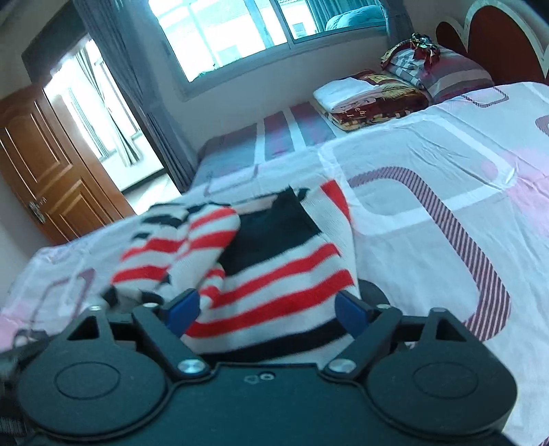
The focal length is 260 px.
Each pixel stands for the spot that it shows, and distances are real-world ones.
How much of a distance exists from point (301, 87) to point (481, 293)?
1785mm

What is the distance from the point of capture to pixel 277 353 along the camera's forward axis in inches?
7.19

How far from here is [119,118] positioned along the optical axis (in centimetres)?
281.5

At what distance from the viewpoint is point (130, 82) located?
1311mm

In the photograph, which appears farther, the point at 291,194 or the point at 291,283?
the point at 291,194

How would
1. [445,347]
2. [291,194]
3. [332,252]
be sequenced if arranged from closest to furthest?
[445,347] < [332,252] < [291,194]

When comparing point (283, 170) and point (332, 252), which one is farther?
point (283, 170)

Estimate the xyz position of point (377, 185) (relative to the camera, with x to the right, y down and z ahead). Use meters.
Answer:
(0.136, -0.063, 0.300)

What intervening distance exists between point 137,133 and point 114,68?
1.93 m

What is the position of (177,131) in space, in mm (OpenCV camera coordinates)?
(-653, -740, 1634)

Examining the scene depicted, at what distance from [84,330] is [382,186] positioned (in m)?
0.32

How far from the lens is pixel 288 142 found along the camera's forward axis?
3.973 ft

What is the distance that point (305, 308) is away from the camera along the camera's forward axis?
0.20m

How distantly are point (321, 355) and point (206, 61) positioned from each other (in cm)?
201.8

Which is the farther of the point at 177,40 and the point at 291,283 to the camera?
the point at 177,40

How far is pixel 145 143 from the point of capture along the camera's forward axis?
308.7 cm

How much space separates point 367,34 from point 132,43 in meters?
1.65

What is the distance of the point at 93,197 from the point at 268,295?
2.25 metres

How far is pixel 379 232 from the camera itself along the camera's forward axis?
0.25 meters

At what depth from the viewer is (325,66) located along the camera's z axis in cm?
148.2

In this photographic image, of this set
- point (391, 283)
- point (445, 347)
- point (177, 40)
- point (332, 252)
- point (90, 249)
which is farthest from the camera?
point (177, 40)

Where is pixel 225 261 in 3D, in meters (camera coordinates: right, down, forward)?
(-0.049, 0.029, 0.278)

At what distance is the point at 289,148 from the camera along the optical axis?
1151mm
